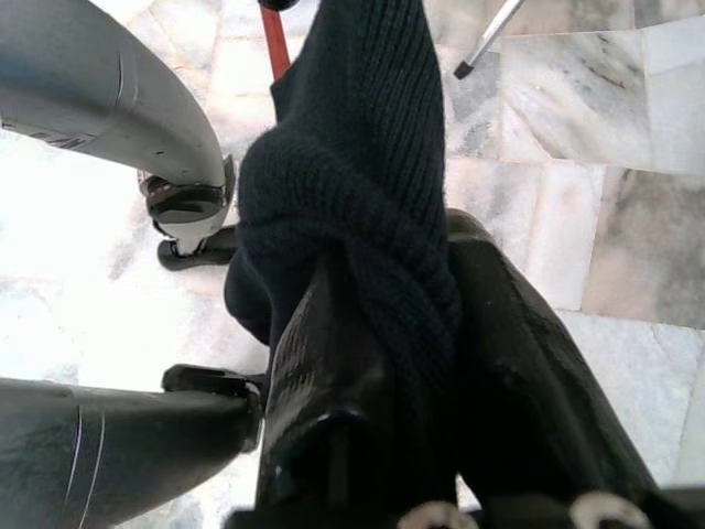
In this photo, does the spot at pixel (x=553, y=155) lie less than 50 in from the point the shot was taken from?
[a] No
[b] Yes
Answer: b
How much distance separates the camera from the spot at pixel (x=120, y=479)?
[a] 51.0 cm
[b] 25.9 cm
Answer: b
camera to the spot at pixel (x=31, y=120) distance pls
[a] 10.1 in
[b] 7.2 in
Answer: a
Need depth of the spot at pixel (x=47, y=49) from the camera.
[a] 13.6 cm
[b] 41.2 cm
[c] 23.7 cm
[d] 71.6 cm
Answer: c
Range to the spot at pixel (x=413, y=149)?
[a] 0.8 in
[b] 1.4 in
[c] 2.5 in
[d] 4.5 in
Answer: c
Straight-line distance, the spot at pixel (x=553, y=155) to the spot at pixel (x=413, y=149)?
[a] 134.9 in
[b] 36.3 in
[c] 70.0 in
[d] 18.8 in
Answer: b
